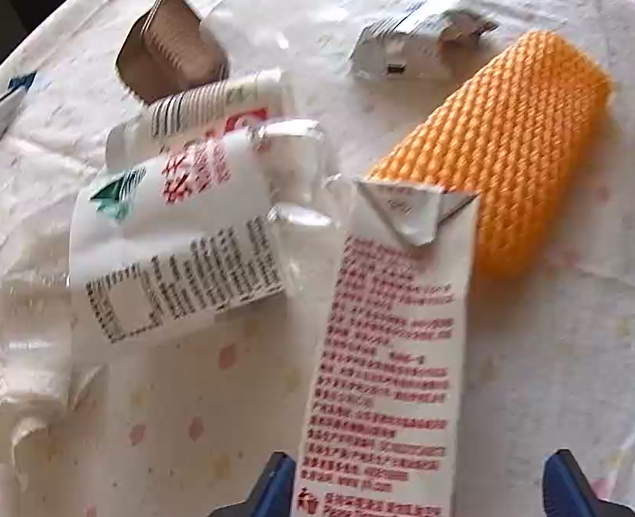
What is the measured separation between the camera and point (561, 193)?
0.566 feet

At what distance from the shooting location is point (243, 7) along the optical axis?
0.319 m

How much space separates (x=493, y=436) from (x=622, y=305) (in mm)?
74

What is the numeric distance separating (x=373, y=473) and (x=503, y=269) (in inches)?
3.75

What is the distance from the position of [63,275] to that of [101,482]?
0.272ft

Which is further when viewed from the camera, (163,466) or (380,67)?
(380,67)

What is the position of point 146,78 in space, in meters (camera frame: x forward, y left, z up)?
(0.214, 0.087, 0.090)

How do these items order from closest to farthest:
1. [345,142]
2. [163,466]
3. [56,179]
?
[163,466]
[345,142]
[56,179]

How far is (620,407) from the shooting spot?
0.135 meters

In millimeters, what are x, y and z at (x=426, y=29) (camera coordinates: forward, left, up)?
(216, -48, 116)

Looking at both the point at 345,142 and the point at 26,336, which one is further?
the point at 345,142

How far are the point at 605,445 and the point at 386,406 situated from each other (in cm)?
9.3

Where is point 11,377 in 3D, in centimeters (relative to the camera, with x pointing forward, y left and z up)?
(15.3, 12.1, -3.8)

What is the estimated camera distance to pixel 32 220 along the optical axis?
0.521 ft

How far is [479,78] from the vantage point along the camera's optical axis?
0.197 m

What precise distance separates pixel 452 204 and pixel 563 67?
13.8 cm

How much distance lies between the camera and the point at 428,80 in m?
0.236

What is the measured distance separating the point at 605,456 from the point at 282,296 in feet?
0.435

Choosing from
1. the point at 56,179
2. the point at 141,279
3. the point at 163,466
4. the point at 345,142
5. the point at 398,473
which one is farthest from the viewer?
the point at 56,179

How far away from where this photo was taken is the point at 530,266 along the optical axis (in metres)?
0.171

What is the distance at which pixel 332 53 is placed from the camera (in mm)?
263

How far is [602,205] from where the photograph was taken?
179mm
